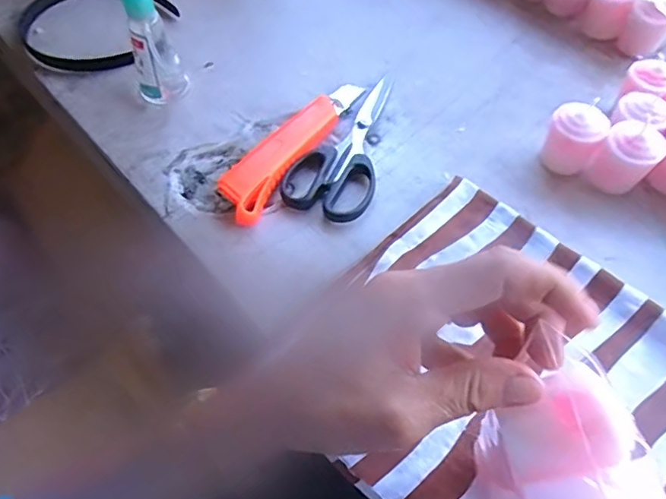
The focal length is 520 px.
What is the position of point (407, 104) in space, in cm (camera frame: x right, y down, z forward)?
(5.9, -11.5, 41.5)

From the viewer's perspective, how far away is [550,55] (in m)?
0.447

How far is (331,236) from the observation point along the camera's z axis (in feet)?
1.172

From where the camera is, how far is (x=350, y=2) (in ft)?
1.607

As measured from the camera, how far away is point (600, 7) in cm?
43.6

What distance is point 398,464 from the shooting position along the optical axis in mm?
279

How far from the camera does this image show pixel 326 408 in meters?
0.191

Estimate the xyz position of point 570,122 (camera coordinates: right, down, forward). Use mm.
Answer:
(157, -84, 346)

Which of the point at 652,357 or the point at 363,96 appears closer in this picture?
the point at 652,357

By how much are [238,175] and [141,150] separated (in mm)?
92

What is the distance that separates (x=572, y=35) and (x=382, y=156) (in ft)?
0.729

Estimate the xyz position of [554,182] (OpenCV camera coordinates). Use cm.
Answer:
(15.9, -4.8, 37.5)

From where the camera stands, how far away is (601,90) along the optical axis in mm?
430

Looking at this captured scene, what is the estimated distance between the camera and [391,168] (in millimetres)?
382

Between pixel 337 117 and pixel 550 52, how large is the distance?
0.652ft

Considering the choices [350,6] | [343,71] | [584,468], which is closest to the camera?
[584,468]

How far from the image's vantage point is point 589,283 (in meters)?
0.323

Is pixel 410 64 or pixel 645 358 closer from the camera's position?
pixel 645 358

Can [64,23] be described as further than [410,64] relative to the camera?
Yes

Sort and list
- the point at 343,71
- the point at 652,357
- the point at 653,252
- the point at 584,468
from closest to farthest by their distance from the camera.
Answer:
1. the point at 584,468
2. the point at 652,357
3. the point at 653,252
4. the point at 343,71

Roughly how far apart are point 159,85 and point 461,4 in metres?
0.282

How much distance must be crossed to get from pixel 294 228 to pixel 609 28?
0.324m

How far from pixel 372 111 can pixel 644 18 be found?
0.741 ft
